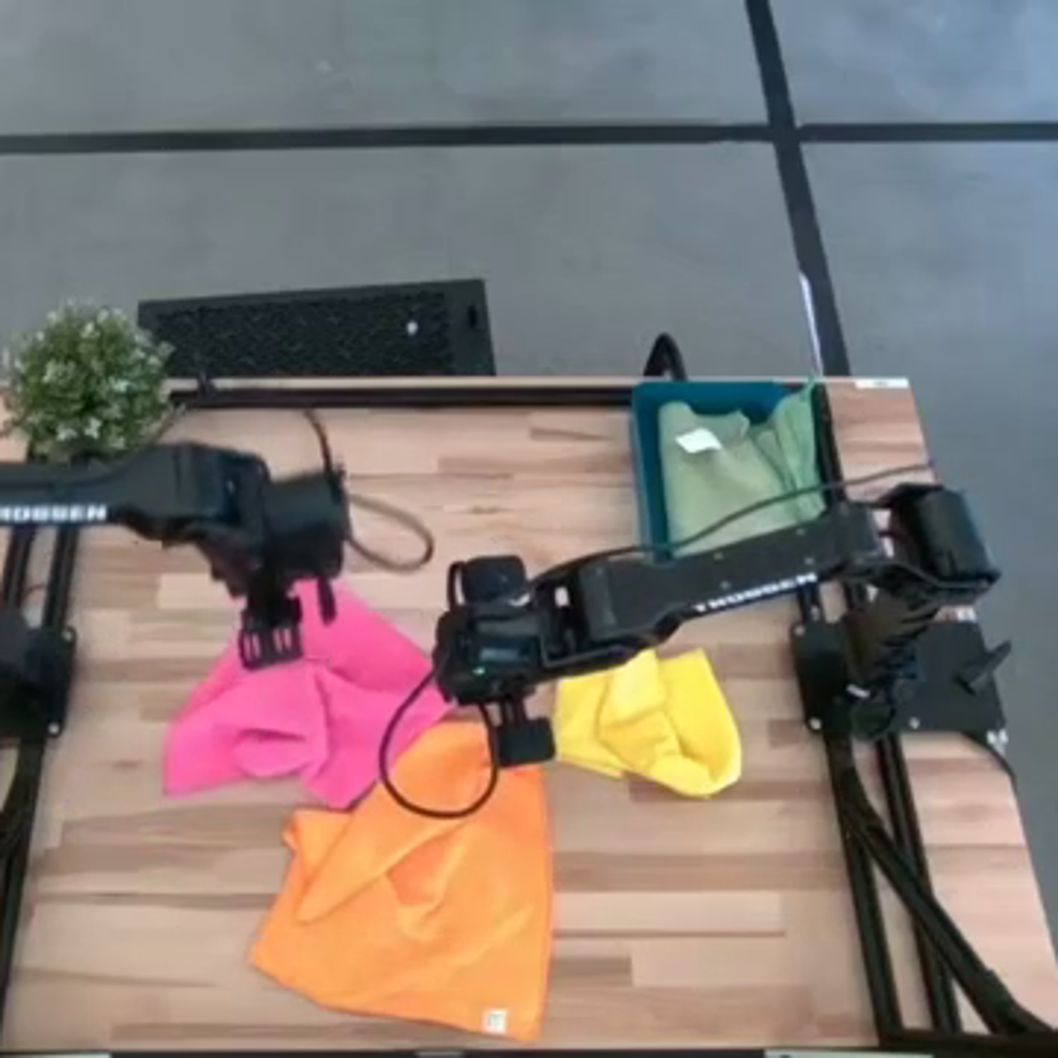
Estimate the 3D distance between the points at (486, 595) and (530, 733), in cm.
13.2
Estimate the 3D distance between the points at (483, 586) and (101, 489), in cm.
36.0
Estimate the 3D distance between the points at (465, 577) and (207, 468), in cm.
28.2
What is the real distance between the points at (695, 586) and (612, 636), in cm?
7.1
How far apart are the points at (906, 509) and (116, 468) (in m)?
0.592
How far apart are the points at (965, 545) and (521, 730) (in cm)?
39.0
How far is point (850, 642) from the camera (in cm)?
89.8
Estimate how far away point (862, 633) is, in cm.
89.2
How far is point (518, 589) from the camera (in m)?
0.896
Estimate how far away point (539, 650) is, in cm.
74.6
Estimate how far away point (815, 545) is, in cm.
66.6
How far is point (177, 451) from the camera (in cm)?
71.8
